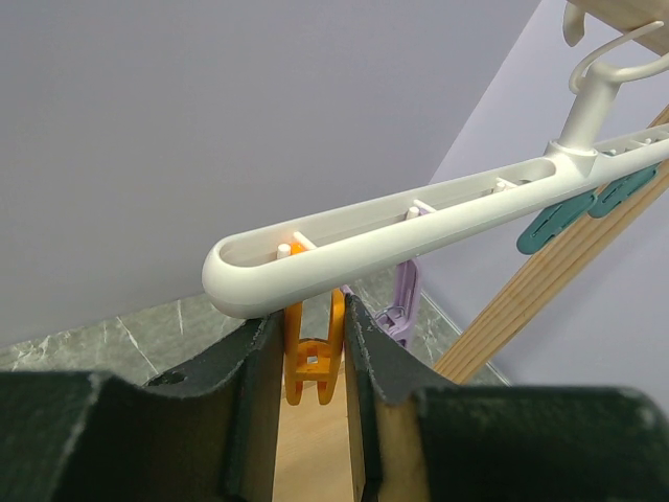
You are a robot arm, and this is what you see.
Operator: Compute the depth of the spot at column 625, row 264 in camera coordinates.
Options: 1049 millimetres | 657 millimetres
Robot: 657 millimetres
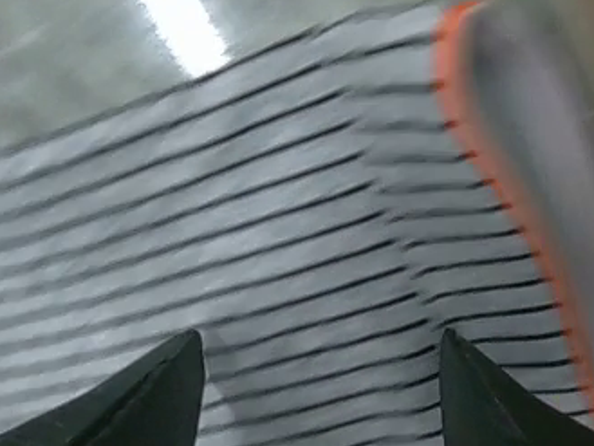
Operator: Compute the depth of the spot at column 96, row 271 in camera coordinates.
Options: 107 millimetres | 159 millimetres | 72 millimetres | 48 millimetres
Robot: 159 millimetres
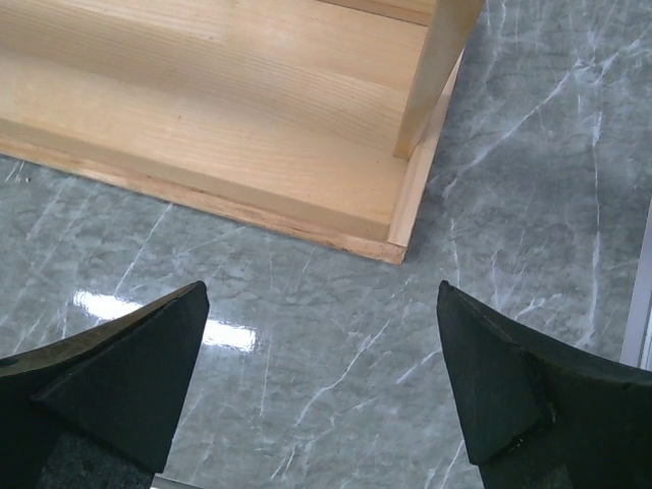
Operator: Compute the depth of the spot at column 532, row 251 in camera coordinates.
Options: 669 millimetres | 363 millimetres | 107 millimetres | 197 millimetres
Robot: 363 millimetres
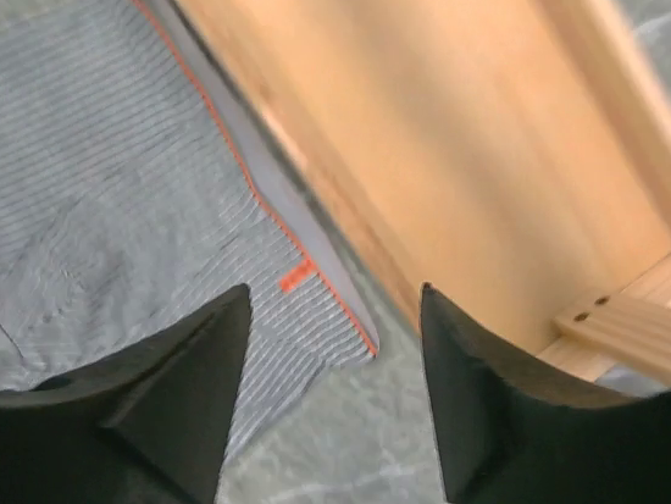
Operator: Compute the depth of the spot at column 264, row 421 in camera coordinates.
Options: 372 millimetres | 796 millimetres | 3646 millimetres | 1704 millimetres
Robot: 372 millimetres
